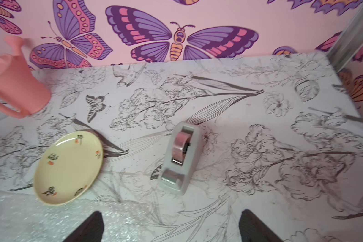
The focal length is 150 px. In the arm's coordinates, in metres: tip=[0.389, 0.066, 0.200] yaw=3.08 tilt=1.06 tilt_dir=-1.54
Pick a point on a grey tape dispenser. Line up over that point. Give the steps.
Grey tape dispenser: at (182, 159)
Where the gripper would land: (190, 234)
Gap right in the image ≈ -0.005 m
Gap up in the image ≈ 0.102 m
Image right, in the arm's axes = (cos(yaw), sin(yaw)) = (cos(3.08), sin(3.08)) = (-0.998, 0.062)
Image up, in the arm's axes = (-sin(yaw), cos(yaw)) = (-0.062, -0.998)
Move = gap right * image right + gap up * image up = -0.005 * (-0.998, 0.062) + 0.102 * (-0.062, -0.998) = (-0.001, -0.102) m
New position = tip + move = (0.389, 0.066) + (-0.001, -0.102) = (0.388, -0.036) m
Distance to move = sqrt((-0.001)^2 + (-0.102)^2) = 0.102 m
Lined up to begin with (within 0.02 m)? 0.102 >= 0.02, so no
